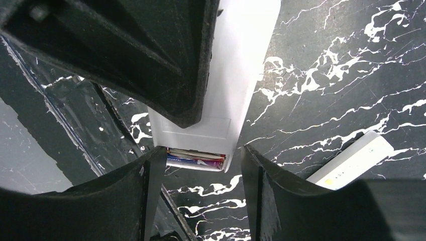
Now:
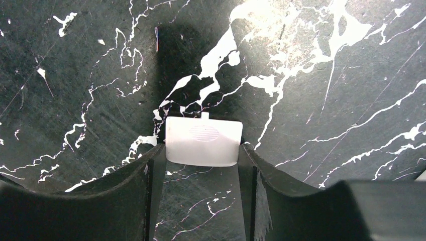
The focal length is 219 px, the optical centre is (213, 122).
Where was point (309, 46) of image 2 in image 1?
[293, 84]
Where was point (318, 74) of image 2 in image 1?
[293, 98]
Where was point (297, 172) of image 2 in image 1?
[266, 145]
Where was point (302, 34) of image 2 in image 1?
[292, 78]
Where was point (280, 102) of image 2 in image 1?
[272, 105]
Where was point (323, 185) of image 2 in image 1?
[276, 158]
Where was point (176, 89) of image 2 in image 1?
hidden
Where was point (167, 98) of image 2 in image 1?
hidden
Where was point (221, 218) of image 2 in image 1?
hidden
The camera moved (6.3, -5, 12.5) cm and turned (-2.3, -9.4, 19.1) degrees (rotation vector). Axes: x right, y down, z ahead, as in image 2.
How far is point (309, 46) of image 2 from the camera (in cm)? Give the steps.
Same point in image 1: (293, 84)
Lens distortion: small
With the camera's turn undone = (293, 84) rotated by (2.3, 9.4, -19.1) degrees = (317, 39)
Disparity in x = 317 − 309 = 8 px, too small to triangulate
Depth by eye ≈ 12.0 cm
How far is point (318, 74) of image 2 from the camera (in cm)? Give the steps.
Same point in image 1: (293, 98)
Lens distortion: small
With the camera's turn undone = (293, 98) rotated by (2.3, 9.4, -19.1) degrees = (322, 54)
Disparity in y = 54 − 74 = -20 px
Pixels from centre = 54 − 122 = -68 px
Depth = (focal length × move down − pixels from centre × move ahead) / disparity = (219 × (-5) − (-68) × 12.5) / (-20) = (-1095 − (-850)) / (-20) = -245 / (-20) = 12.2 cm
